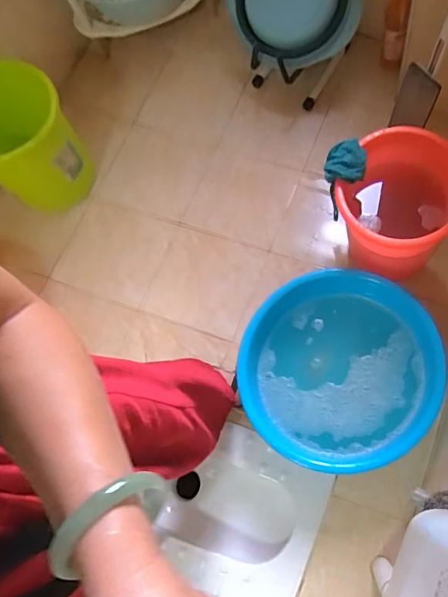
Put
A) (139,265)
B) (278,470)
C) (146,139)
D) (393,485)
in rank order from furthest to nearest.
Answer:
(146,139) > (139,265) > (278,470) > (393,485)

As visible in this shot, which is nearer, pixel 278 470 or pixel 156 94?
pixel 278 470

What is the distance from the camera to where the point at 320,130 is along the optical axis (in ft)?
5.139

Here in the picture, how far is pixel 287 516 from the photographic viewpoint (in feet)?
3.710

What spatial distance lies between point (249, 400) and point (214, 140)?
0.912m

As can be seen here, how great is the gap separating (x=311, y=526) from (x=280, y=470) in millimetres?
164

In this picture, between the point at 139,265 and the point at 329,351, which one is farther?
the point at 139,265

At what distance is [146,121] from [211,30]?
38.3 cm

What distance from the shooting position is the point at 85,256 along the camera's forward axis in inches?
59.82

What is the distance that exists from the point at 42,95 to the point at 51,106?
30 millimetres

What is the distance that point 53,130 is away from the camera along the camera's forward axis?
1.392 metres

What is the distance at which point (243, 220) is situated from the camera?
1.459 metres

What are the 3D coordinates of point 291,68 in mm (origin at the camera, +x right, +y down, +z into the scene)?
(227, -676, 1404)

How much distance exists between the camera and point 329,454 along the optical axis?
1.049 meters

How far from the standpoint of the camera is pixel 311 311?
118.5 cm

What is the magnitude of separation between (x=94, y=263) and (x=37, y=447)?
1258 mm

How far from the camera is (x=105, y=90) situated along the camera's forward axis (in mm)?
1769

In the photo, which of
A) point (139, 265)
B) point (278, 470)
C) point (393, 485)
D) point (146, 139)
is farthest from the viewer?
point (146, 139)

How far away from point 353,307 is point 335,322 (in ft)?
0.200

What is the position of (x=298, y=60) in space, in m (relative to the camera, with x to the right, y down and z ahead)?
(0.242, -0.692, 1.385)

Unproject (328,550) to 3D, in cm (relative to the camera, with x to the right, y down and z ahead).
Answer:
(27.0, 63.8, 106.5)

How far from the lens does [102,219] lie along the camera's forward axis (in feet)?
5.130

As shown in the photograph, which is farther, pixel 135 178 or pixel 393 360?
pixel 135 178
